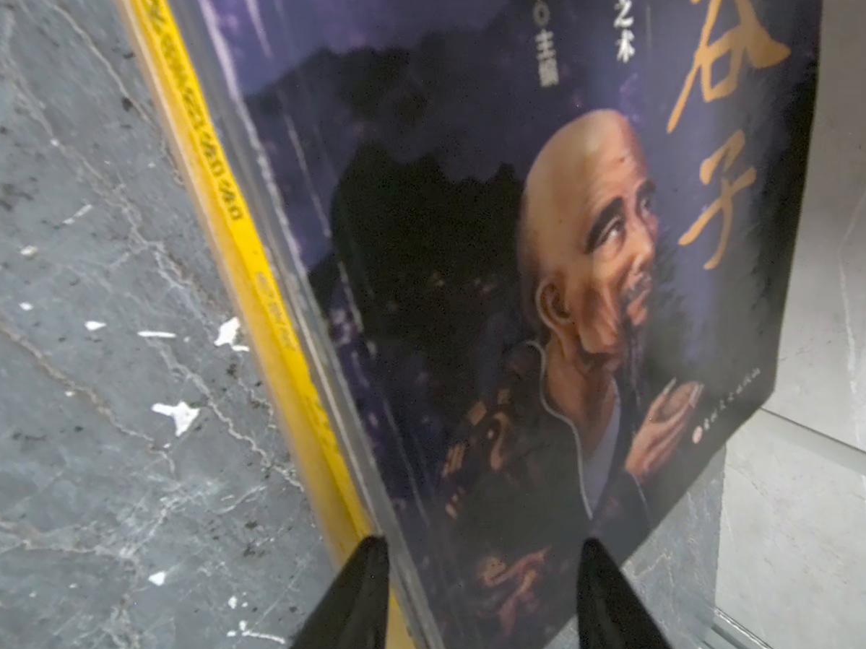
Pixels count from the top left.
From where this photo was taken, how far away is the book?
3.1 in
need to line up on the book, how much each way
left 0.1 in and up 3.3 in
